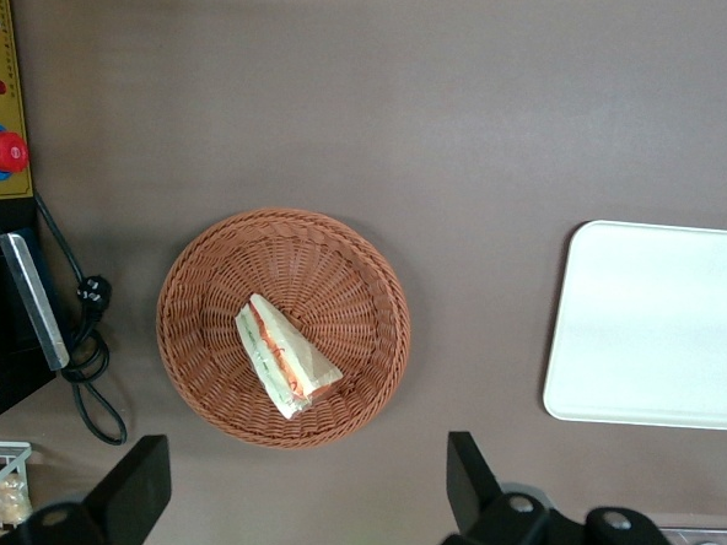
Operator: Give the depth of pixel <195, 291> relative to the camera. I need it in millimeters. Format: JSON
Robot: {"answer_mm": 569}
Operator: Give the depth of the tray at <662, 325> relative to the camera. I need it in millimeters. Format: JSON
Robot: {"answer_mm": 600}
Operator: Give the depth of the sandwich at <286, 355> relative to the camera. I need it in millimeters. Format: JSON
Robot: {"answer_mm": 511}
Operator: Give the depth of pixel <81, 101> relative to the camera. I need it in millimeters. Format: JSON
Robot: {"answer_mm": 550}
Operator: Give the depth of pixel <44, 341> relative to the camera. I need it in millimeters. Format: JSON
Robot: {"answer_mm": 499}
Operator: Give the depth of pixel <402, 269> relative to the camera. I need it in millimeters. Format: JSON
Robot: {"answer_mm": 589}
